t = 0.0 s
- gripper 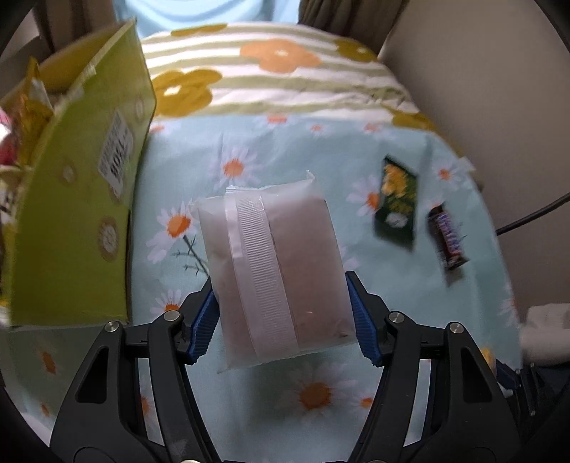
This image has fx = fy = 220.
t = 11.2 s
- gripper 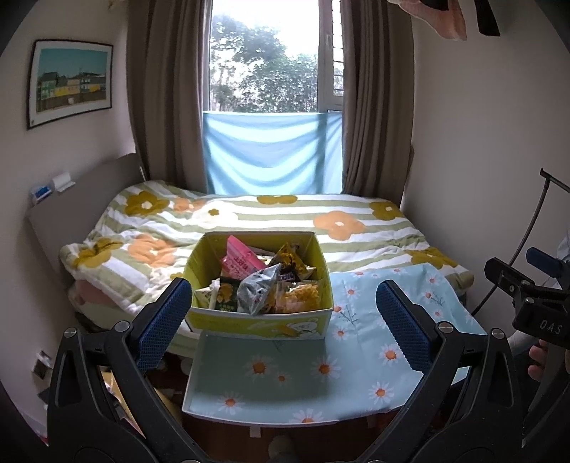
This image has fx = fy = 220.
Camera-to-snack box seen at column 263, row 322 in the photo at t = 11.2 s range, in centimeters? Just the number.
38.4
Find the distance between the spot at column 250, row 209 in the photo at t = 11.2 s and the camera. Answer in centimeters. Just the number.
140.2
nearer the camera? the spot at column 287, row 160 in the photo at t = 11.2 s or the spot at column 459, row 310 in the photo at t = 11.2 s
spot at column 459, row 310 in the photo at t = 11.2 s
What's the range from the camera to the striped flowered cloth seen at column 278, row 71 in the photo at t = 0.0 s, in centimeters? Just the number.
61.5
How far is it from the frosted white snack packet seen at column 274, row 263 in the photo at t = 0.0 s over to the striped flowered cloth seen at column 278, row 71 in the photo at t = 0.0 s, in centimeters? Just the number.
73.0
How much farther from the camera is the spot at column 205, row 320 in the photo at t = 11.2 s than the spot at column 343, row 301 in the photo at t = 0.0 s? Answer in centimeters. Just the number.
29.6
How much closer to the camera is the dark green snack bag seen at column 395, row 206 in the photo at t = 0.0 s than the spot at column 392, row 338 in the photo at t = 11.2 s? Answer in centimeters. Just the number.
21.3
